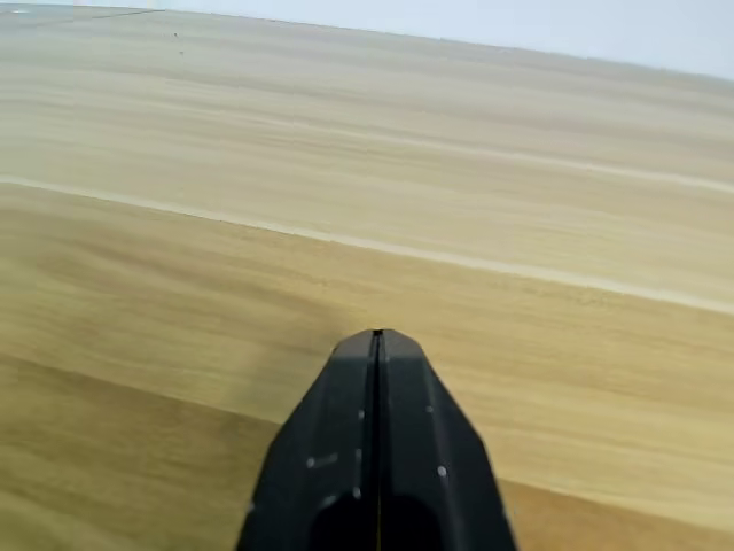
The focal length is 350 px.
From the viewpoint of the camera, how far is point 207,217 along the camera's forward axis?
0.156m

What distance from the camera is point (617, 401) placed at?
0.345 feet

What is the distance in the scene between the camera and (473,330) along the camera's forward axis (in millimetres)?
120

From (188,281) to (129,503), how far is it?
73mm

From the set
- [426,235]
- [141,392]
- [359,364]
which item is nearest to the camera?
[359,364]

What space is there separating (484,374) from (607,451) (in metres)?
0.037

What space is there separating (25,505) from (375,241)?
0.135m

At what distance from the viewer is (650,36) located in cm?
38.7

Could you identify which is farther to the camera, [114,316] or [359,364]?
[114,316]

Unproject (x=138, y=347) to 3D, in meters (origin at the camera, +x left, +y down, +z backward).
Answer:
(0.074, 0.015, -0.111)

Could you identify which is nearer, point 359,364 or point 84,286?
point 359,364

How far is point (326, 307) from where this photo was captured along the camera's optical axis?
4.90 inches

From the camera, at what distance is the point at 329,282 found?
0.132 m

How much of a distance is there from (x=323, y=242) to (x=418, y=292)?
47 mm

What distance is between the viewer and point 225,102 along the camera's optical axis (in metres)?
0.249

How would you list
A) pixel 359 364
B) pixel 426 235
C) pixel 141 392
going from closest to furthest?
pixel 359 364 < pixel 141 392 < pixel 426 235

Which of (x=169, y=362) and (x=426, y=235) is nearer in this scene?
(x=169, y=362)

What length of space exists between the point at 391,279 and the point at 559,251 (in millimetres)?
77

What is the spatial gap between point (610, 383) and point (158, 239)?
0.175 m

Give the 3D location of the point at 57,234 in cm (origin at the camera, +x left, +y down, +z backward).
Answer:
(12.9, -2.7, -14.3)

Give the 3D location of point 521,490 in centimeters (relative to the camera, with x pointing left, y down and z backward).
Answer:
(-3.7, 4.8, -8.7)

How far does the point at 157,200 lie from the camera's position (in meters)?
0.163

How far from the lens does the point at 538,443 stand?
0.095m
